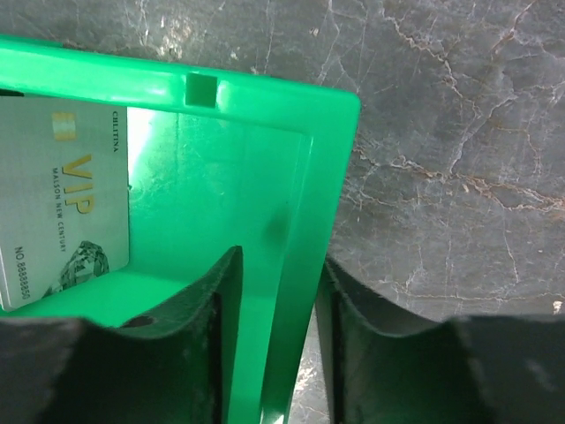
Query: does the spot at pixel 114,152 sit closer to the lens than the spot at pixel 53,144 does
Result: nope
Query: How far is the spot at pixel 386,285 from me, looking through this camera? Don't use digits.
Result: eighteen centimetres
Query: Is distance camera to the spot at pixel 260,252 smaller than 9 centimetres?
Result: nope
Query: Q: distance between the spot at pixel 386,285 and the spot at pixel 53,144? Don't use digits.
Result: seventeen centimetres
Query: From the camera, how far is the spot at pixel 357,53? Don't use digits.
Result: fourteen centimetres
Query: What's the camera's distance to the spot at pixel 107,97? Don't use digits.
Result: eight centimetres
